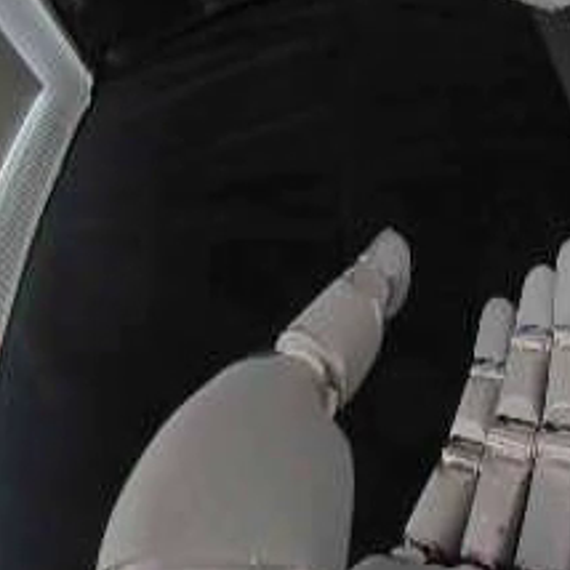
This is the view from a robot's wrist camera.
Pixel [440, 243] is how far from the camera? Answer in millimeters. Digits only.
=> 644
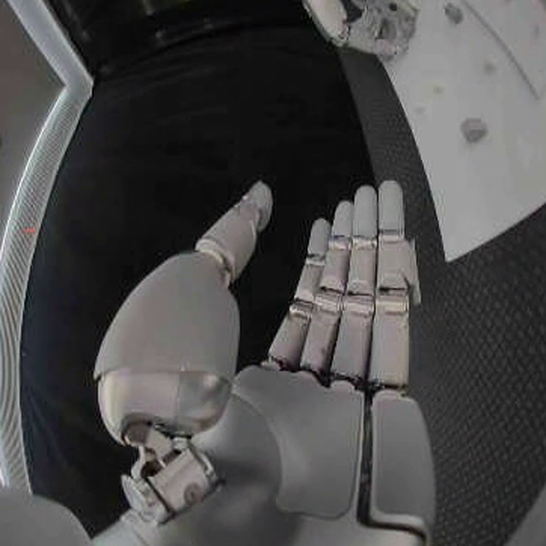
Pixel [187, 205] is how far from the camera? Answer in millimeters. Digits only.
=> 676
